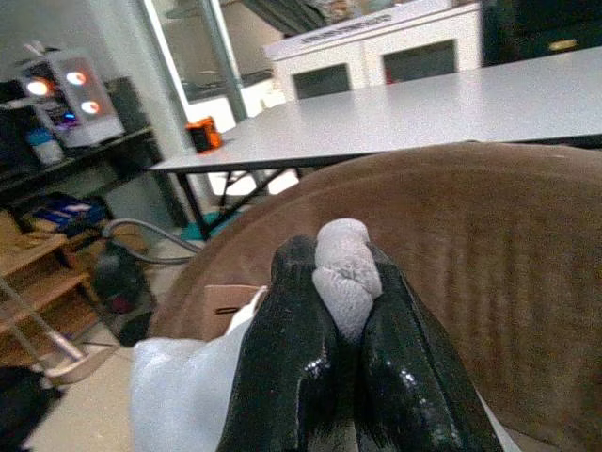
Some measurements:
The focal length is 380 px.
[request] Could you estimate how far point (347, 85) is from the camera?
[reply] approximately 129 centimetres
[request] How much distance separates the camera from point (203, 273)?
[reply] approximately 60 centimetres
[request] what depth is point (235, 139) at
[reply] approximately 108 centimetres
